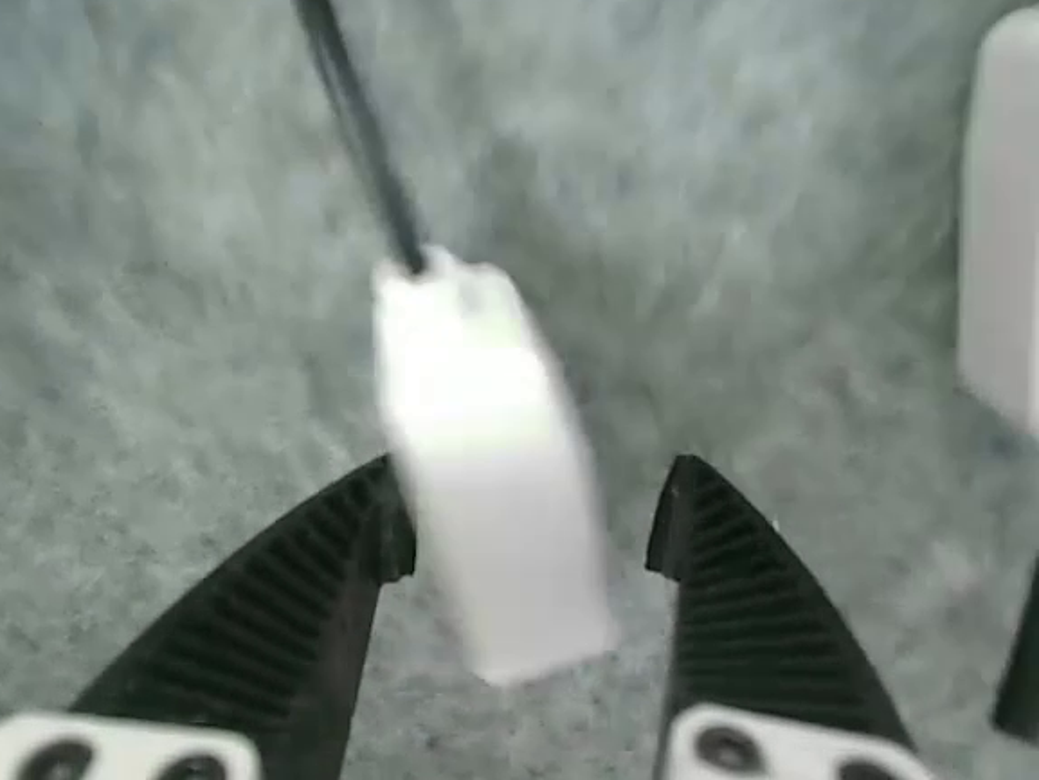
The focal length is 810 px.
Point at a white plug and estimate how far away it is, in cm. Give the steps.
Pixel: (1000, 159)
Endpoints: (998, 24), (998, 411)
Size in pixels = 411 - 24 = 387 px
True size ~ 5.0 cm
Distance from the camera = focal length * true size / size in pixels = 810 * 5.0 / 387 = 10.5 cm
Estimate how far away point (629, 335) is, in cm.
12.1
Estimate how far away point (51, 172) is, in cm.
11.1
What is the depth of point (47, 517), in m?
0.137
